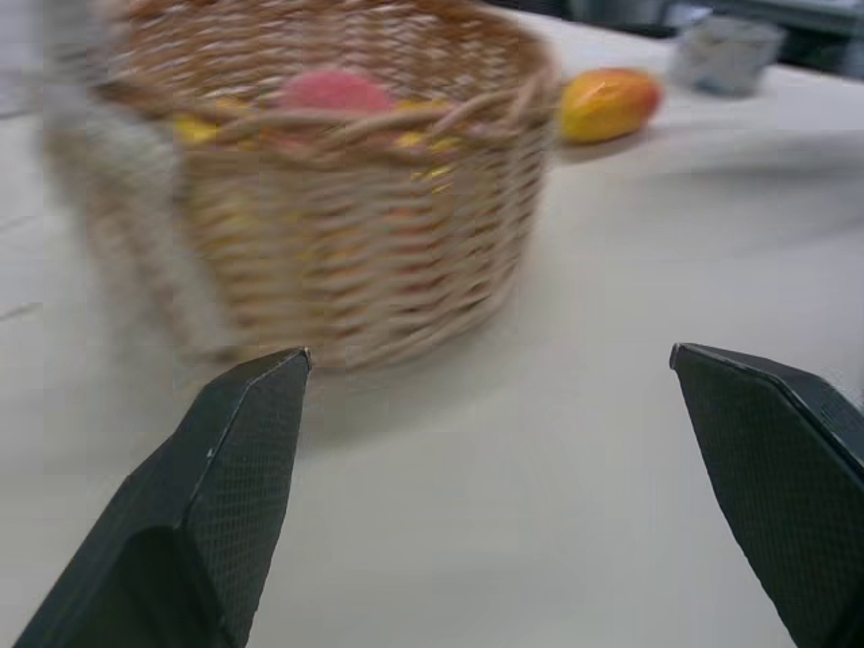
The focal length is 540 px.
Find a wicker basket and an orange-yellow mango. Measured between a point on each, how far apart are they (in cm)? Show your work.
Wicker basket: at (366, 257), depth ≈ 17.1 cm
Orange-yellow mango: at (606, 104), depth ≈ 39.9 cm
Difference across the image ≈ 21.1 cm
Depth difference = 39.9 - 17.1 = 22.8 cm
Straight-line distance = √(difference across the image² + depth difference²) = √(21.1² + 22.8²) = 31.1 cm
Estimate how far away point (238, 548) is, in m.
0.066
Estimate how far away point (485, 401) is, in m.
0.210
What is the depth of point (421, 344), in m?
0.212
